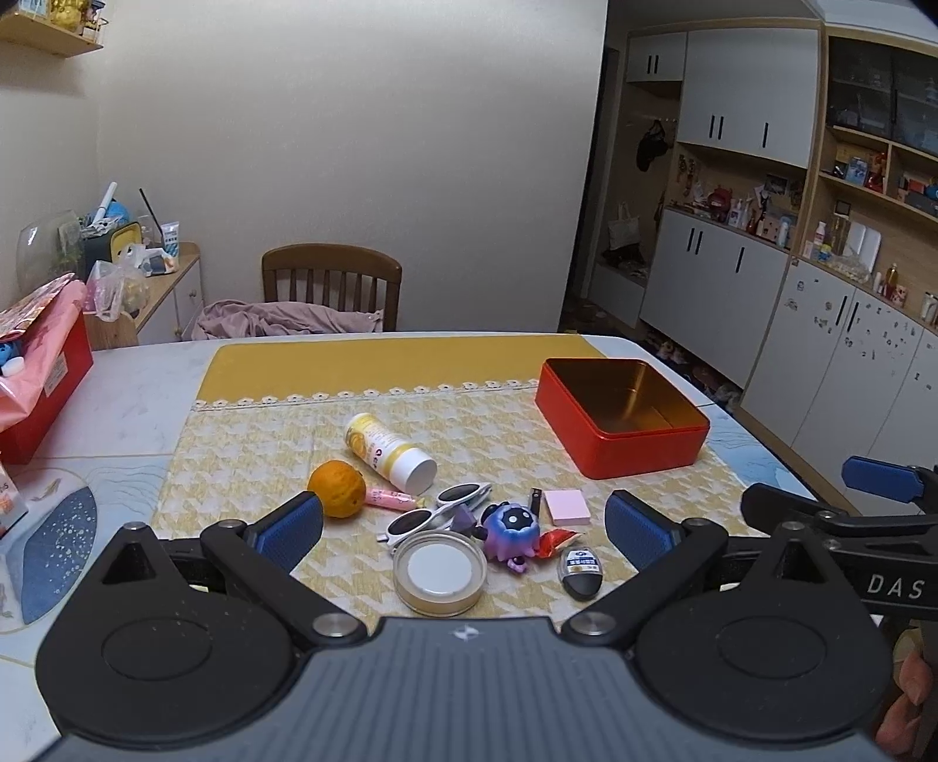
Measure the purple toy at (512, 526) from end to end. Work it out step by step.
Real size: about 5.2 cm
Endpoints: (497, 559), (523, 505)
Size in pixels = sqrt((523 - 497)^2 + (559 - 505)^2) = 60 px
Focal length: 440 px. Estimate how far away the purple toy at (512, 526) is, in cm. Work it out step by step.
Depth = focal length * real size / size in pixels = 440 * 5.2 / 60 = 38.1 cm
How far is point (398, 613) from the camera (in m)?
0.32
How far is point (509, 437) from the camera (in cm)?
54.3
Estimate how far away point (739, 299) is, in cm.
204.6
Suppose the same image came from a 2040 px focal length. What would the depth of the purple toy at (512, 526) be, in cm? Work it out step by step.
Depth = focal length * real size / size in pixels = 2040 * 5.2 / 60 = 176.8 cm
